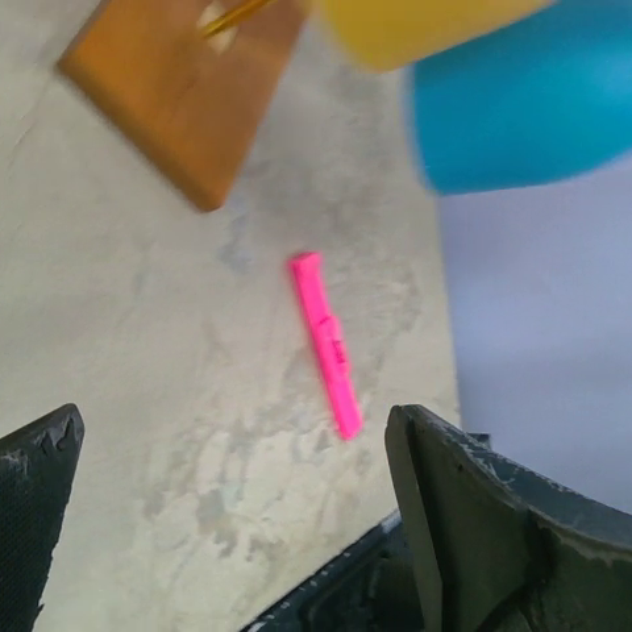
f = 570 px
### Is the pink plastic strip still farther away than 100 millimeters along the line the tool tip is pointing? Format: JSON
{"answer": true}

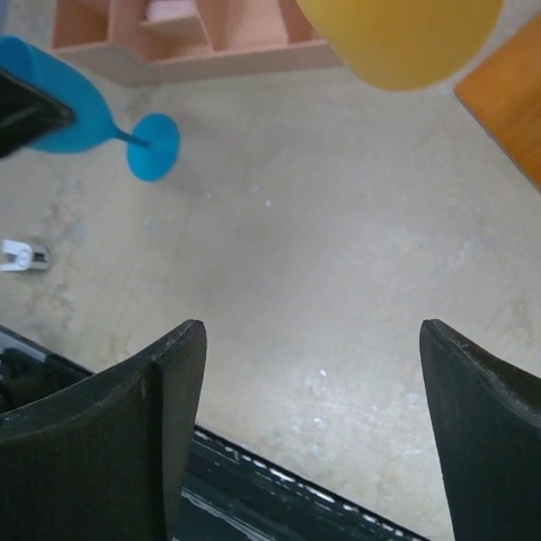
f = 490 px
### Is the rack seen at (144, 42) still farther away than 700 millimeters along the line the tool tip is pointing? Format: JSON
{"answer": false}

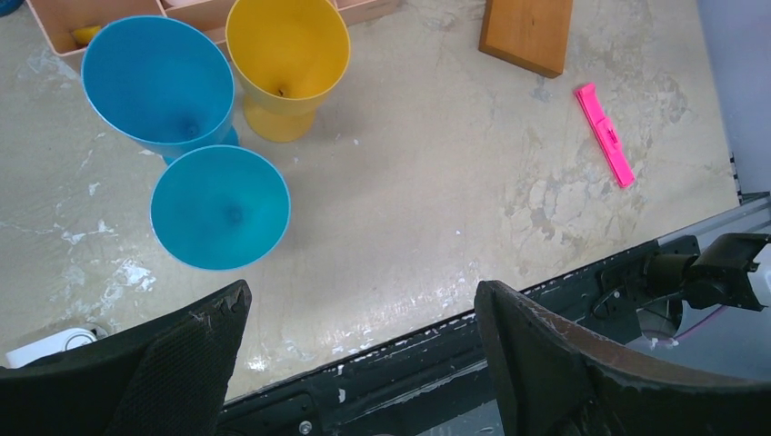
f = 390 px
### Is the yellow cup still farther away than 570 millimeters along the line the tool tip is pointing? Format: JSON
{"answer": false}

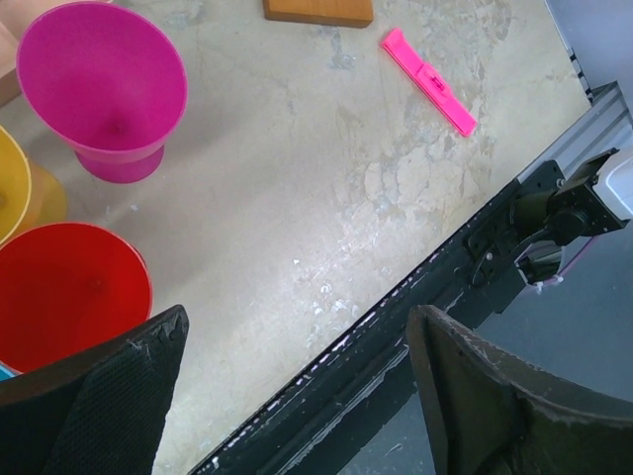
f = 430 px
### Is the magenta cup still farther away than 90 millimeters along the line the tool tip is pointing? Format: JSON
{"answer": true}

